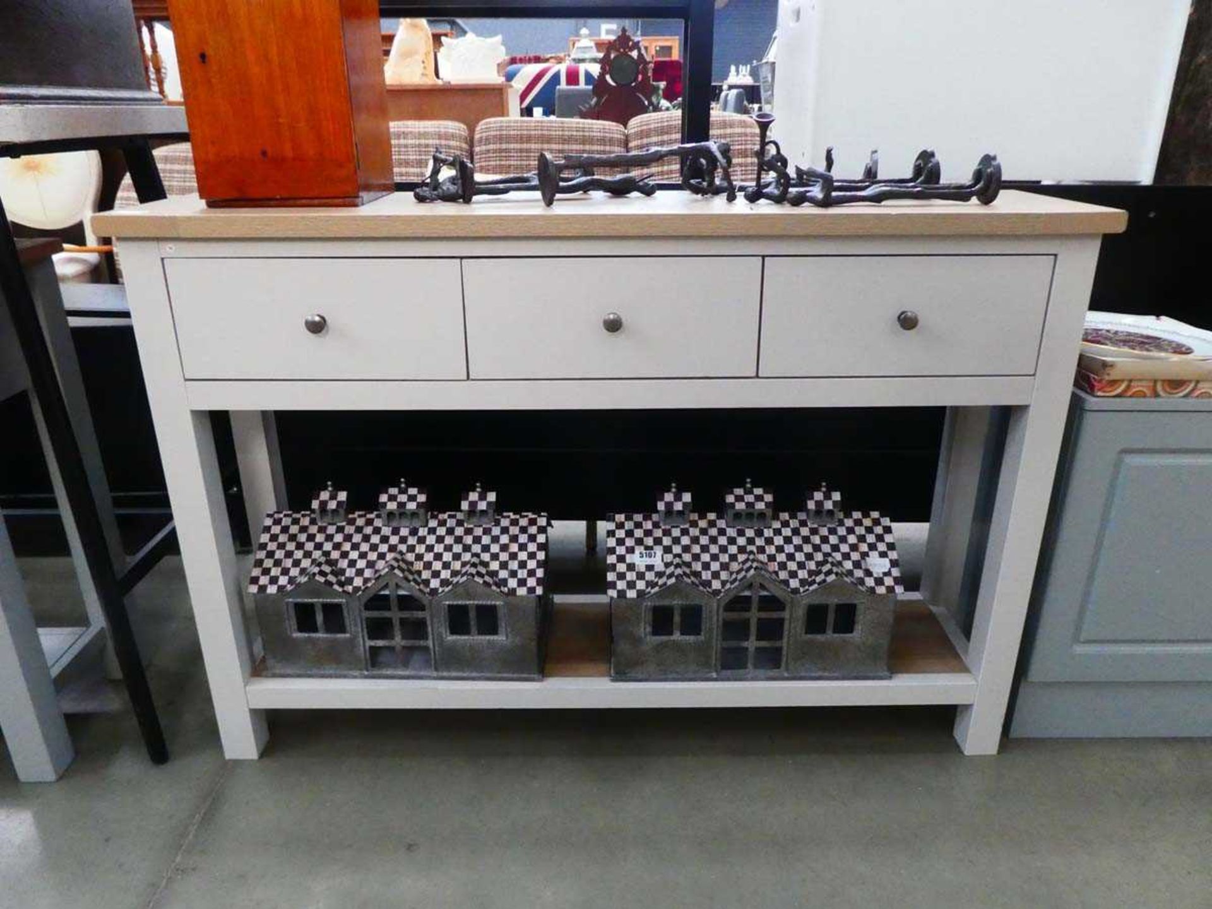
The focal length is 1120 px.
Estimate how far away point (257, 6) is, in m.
1.23
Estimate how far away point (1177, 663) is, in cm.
144.7
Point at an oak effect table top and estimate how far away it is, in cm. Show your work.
Location: (616, 219)
Endpoints: (92, 219), (1125, 219)
Apparent size = 1125 - 92 = 1033 px
True size ~ 112.7 cm
Depth = focal length * true size / apparent size = 1120 * 112.7 / 1033 = 122.2 cm
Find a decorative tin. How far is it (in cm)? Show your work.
Location: (752, 593)
Endpoints: (611, 598), (899, 586)
Apparent size = sqrt((899 - 611)**2 + (598 - 586)**2) = 288 px
True size ~ 37.1 cm
Depth = focal length * true size / apparent size = 1120 * 37.1 / 288 = 144.3 cm
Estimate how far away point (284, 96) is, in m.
1.26
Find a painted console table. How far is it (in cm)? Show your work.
Location: (668, 351)
Endpoints: (144, 366), (1068, 395)
Apparent size = sqrt((1068 - 144)**2 + (395 - 366)**2) = 924 px
True size ~ 105.1 cm
Depth = focal length * true size / apparent size = 1120 * 105.1 / 924 = 127.4 cm
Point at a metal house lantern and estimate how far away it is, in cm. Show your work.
Location: (401, 589)
Endpoints: (249, 587), (545, 591)
Apparent size = sqrt((545 - 249)**2 + (591 - 587)**2) = 296 px
True size ~ 38.1 cm
Depth = focal length * true size / apparent size = 1120 * 38.1 / 296 = 144.2 cm
